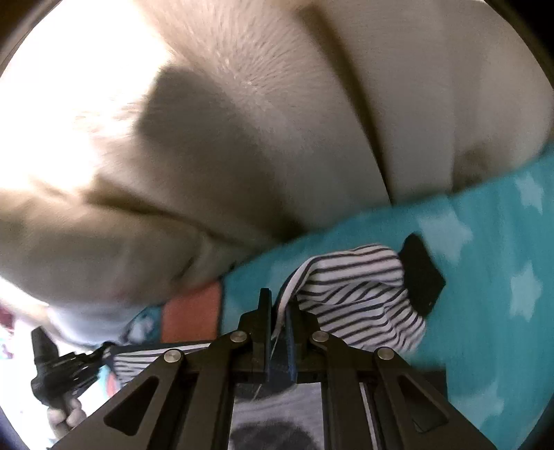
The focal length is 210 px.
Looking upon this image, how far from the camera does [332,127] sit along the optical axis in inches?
4.19

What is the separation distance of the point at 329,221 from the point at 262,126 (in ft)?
0.417

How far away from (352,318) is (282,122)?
13.3 centimetres

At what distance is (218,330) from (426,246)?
23.6 cm

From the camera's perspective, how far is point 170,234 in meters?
0.172

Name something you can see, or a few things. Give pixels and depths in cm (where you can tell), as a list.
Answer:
- teal star blanket (492,263)
- beige fuzzy cushion (260,138): 11.7 cm

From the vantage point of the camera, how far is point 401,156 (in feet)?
0.427

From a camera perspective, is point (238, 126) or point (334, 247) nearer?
point (238, 126)

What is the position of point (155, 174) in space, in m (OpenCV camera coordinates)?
(-0.081, -0.043, 0.124)

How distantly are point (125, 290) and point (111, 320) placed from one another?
240mm

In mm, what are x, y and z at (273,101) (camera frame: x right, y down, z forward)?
(-1, -69, 92)

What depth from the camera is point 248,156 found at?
0.427 feet

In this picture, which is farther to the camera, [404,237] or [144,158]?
[404,237]

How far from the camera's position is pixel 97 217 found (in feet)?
0.389

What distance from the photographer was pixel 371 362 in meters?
0.063

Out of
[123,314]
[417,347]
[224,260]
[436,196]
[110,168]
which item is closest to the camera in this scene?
[110,168]

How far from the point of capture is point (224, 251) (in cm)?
23.2

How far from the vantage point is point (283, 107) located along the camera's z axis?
9.4cm
